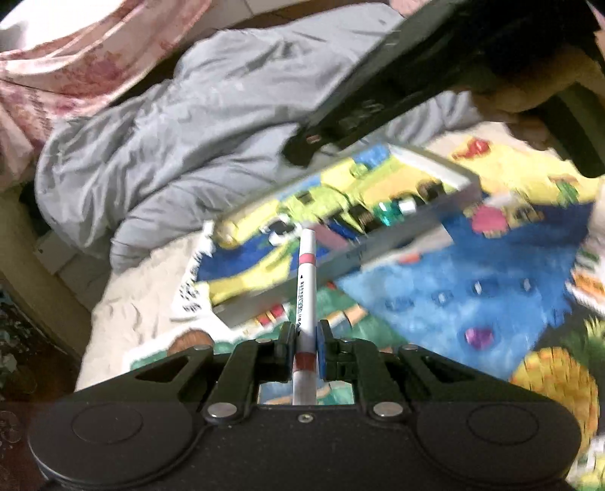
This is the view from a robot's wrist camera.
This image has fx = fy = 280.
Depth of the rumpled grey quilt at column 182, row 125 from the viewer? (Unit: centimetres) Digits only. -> 48.5
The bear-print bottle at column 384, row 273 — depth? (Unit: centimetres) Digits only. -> not in frame
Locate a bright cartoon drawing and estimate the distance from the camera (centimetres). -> column 416, row 283, 25.7 centimetres
